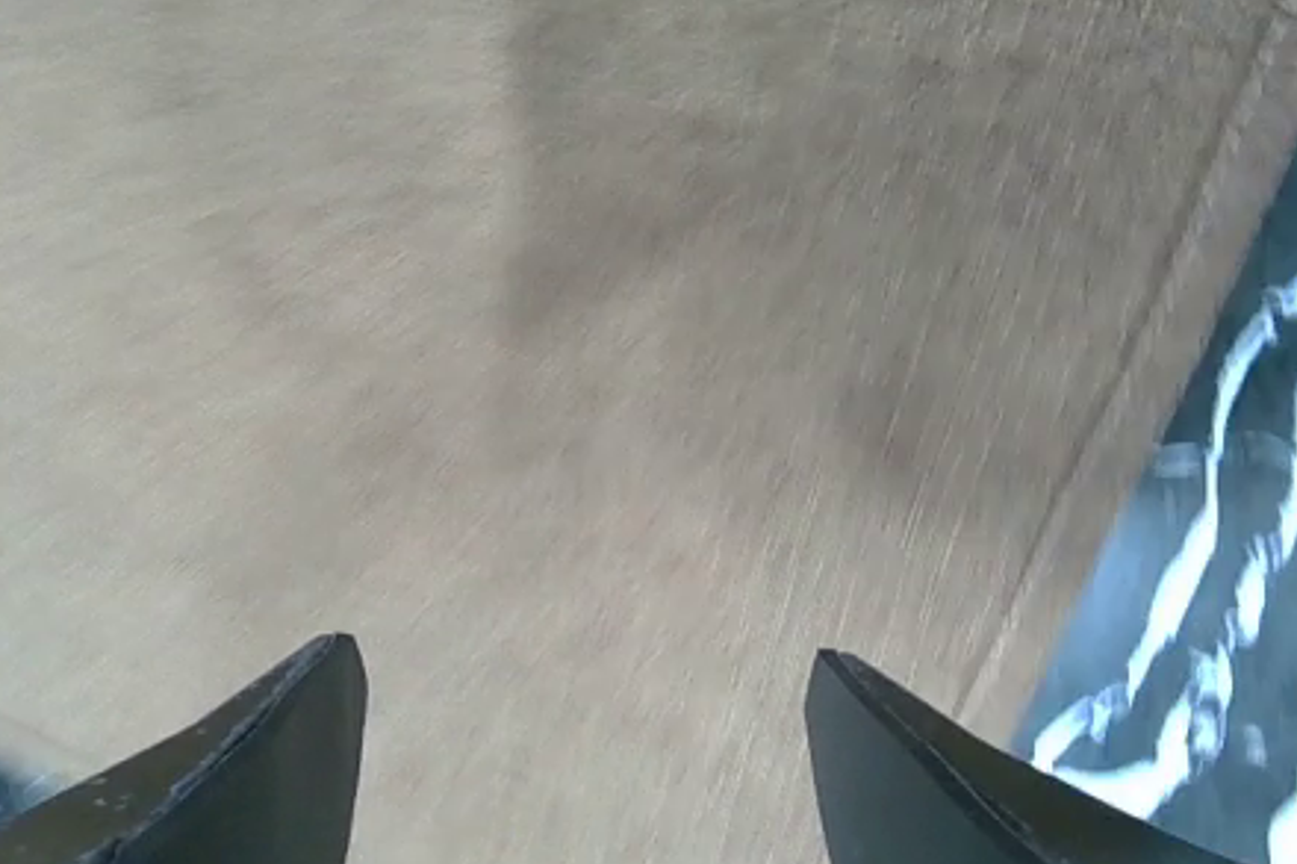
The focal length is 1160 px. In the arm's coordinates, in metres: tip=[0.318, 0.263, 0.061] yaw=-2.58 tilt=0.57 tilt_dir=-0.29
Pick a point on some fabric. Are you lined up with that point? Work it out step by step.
Fabric: pixel (611, 260)
Where the gripper would land: (699, 511)
Offset right in the image ≈ -0.014 m
Offset up in the image ≈ 0.041 m
Image right, in the arm's axes = (cos(yaw), sin(yaw)) = (cos(-2.58), sin(-2.58)) = (-0.846, -0.533)
Image up, in the arm's axes = (-sin(yaw), cos(yaw)) = (0.533, -0.846)
Move = offset right × image right + offset up × image up = -0.014 × (-0.846, -0.533) + 0.041 × (0.533, -0.846) = (0.034, -0.027) m
Goal = tip + move = (0.318, 0.263) + (0.034, -0.027) = (0.352, 0.236) m
Length of the move = √(0.034² + (-0.027)²) = 0.043 m
Lined up (within 0.02 m)? 0.043 ≥ 0.02, so no
